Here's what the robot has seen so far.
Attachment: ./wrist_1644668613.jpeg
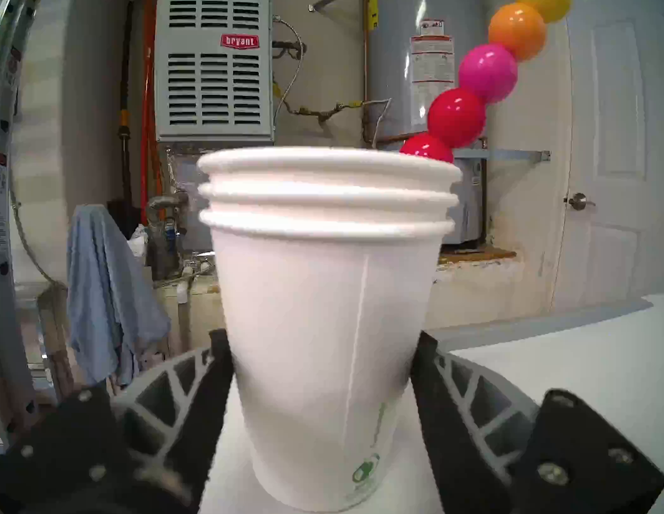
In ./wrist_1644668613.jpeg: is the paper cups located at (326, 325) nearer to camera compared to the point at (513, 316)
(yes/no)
Yes.
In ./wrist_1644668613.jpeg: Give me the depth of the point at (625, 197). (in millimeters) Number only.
976
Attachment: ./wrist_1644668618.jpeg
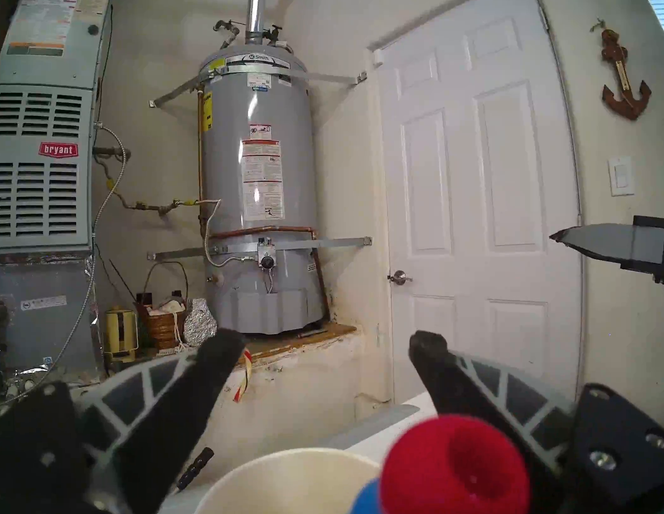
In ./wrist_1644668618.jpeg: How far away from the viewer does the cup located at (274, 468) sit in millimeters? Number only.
140
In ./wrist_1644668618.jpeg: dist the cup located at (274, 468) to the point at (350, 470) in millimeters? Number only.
38
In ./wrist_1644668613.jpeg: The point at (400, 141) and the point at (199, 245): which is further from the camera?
point at (400, 141)
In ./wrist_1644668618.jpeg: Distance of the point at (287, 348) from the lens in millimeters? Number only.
1319
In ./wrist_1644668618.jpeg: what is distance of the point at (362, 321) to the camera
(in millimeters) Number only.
1623
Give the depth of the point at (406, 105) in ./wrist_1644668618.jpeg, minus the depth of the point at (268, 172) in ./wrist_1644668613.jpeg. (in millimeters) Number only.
1340
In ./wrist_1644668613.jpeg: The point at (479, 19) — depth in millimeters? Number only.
1271
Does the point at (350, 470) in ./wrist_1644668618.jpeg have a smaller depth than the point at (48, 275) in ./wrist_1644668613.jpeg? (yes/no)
Yes.
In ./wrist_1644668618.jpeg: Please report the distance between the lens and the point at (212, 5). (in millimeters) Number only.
1867
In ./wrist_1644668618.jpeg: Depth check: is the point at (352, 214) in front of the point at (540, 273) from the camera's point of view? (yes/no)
No.
